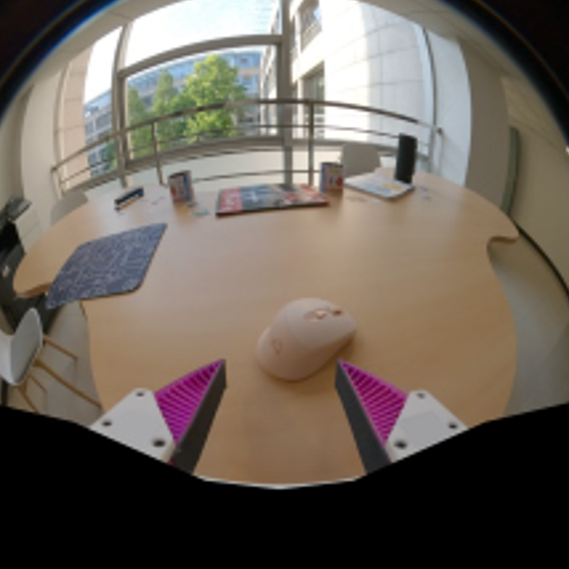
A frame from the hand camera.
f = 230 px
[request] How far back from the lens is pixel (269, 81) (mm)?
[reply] 1358 millimeters
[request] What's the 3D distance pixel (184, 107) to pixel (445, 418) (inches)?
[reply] 86.9 inches
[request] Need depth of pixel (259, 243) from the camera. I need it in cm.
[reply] 40.9 centimeters
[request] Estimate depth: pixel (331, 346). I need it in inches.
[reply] 8.6 inches
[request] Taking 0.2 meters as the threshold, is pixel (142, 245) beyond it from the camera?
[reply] Yes
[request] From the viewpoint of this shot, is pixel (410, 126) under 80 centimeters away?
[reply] No
